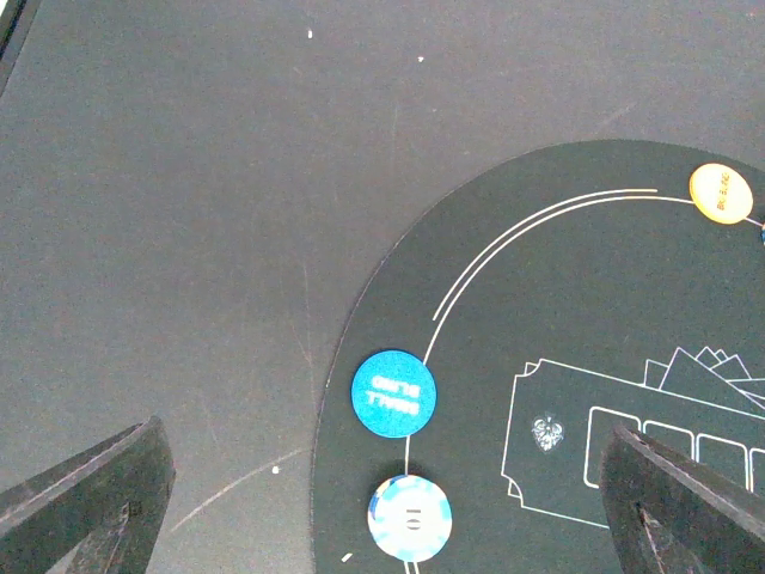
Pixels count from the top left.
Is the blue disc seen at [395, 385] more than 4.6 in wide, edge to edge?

no

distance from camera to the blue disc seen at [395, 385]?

approx. 26.7 cm

